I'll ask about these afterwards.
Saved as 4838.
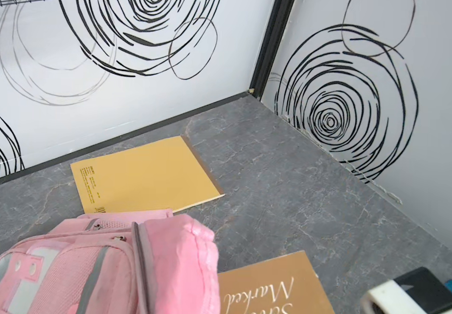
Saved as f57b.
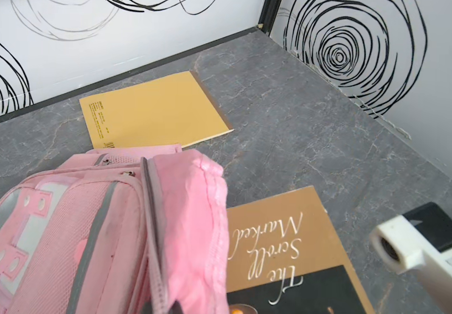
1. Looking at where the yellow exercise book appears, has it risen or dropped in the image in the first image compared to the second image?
Dropped
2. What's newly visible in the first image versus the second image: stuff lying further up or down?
Up
